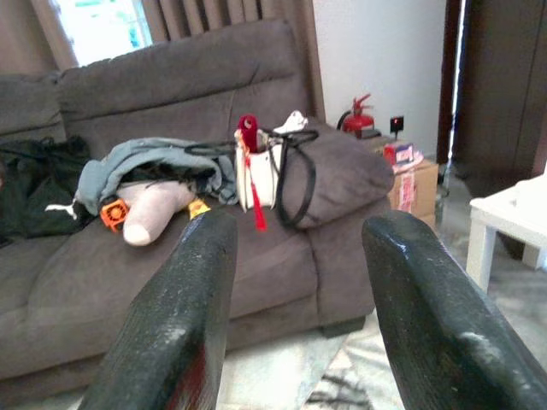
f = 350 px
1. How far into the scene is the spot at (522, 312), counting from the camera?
It's 104.5 centimetres away.
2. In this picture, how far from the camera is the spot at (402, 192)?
110.8 centimetres.
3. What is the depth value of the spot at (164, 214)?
Somewhere near 86.0 centimetres.
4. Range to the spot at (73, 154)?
Roughly 114.5 centimetres.
